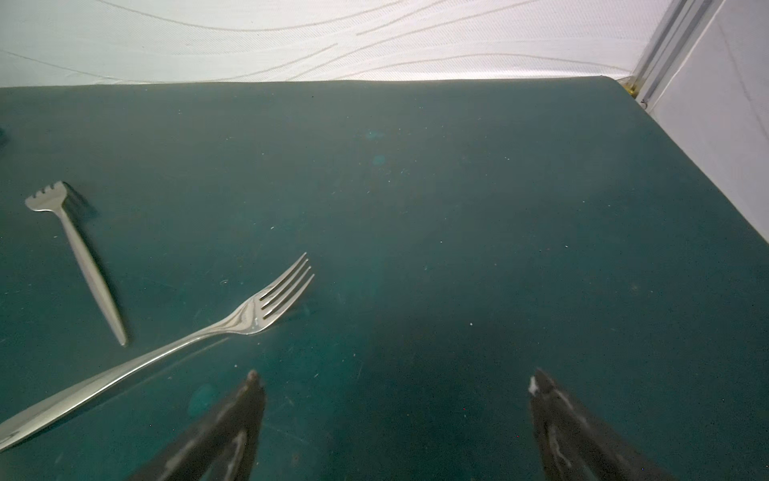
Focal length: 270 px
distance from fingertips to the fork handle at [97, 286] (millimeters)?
Around 243 millimeters, I'd say.
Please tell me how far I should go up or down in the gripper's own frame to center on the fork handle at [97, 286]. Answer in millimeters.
It's 33 millimeters down.
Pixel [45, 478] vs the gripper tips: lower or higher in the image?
In the image, pixel [45, 478] appears lower than the gripper tips.
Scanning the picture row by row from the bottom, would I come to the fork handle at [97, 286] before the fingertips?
No.
